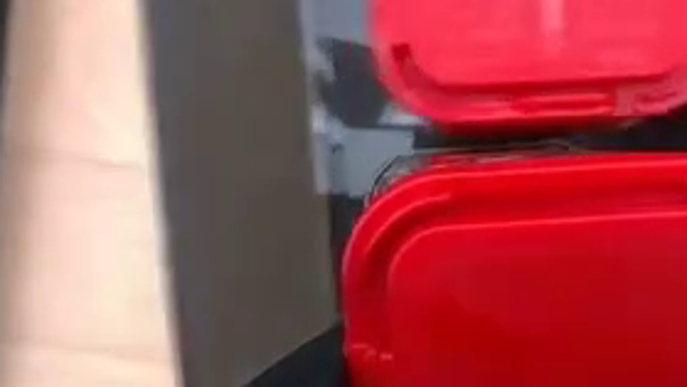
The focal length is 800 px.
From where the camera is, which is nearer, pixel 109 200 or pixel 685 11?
pixel 685 11

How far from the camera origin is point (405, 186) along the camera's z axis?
8.3 cm

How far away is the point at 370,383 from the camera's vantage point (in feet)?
0.277

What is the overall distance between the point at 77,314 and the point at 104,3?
7.4cm

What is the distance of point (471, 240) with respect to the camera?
8.1cm

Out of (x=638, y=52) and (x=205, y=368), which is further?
(x=205, y=368)

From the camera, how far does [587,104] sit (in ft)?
0.324

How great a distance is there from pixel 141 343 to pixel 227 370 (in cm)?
2.3

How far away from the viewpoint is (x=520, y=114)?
10.0cm

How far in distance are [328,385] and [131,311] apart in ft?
0.428

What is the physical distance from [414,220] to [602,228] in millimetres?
19

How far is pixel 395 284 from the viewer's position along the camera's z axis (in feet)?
0.270

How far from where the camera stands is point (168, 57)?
19.6 cm

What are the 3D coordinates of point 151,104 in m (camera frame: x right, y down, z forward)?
(-0.044, -0.021, 0.199)

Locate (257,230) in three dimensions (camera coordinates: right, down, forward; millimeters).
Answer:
(-19, 8, 187)

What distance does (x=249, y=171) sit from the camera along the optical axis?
189 mm

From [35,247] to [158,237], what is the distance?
0.030 metres

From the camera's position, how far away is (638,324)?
8.0 cm

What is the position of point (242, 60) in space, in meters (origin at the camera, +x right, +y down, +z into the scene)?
(-0.022, -0.030, 0.188)

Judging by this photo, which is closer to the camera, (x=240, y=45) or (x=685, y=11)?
(x=685, y=11)
